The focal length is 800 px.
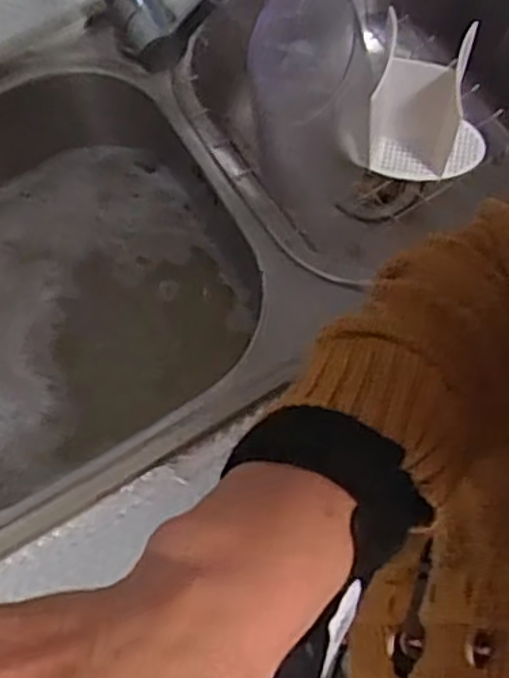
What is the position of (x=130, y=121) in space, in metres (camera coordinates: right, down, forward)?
(-0.119, -0.210, 0.771)

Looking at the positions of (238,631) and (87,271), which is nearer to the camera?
(238,631)

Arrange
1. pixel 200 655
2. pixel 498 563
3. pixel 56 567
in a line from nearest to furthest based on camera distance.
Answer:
pixel 200 655 < pixel 498 563 < pixel 56 567

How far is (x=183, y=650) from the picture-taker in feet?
0.673

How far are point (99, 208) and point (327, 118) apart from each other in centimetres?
24.6

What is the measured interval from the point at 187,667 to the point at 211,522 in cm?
5.1

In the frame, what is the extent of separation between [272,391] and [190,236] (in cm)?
24.9

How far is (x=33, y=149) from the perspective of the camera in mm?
817

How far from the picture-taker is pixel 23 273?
0.786 metres

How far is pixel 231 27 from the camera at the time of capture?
0.747m

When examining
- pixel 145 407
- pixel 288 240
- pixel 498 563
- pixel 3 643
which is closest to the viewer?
pixel 3 643

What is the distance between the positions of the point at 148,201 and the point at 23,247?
5.20 inches

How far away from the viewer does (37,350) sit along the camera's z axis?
75.5cm

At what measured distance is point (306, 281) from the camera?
62.8 centimetres

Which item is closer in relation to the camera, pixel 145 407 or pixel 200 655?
pixel 200 655

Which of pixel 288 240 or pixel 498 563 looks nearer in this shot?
pixel 498 563

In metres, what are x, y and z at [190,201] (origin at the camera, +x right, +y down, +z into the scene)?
(-0.062, -0.134, 0.781)

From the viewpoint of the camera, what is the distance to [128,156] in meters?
0.810

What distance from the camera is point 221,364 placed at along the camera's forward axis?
74.0 centimetres

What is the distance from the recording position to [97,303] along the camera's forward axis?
770mm

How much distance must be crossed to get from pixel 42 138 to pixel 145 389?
0.278m

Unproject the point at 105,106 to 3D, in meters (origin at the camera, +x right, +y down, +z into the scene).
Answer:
(-0.140, -0.219, 0.752)

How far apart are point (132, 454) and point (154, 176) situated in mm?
323
